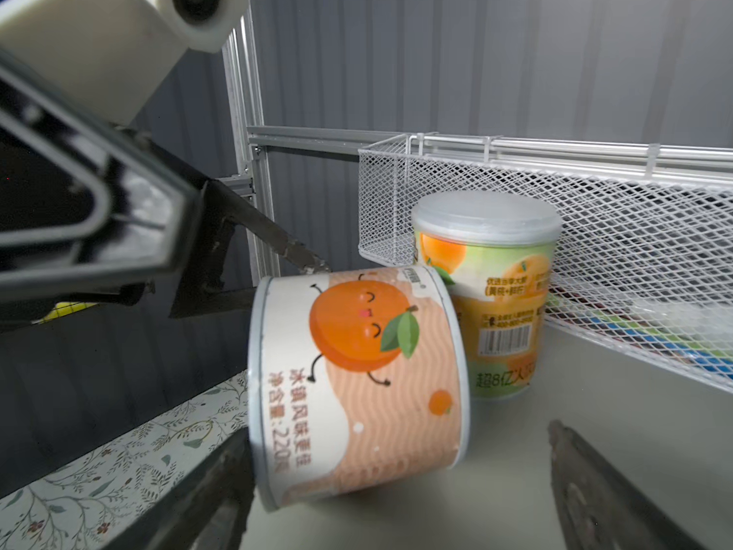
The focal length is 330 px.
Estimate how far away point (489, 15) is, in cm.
33.8
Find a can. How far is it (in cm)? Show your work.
Position in the image: (360, 378)
Edge pixels: (249, 396), (467, 375)
Span in the image = √((467 − 249)² + (396 − 375)²) = 219 px
Actual span ≈ 6.2 cm
Distance from the camera = focal length × actual span / span in the image = 330 × 6.2 / 219 = 9.3 cm
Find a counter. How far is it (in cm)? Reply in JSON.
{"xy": [667, 455], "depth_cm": 14.3}
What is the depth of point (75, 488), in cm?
48.3
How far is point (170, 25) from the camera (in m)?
0.121
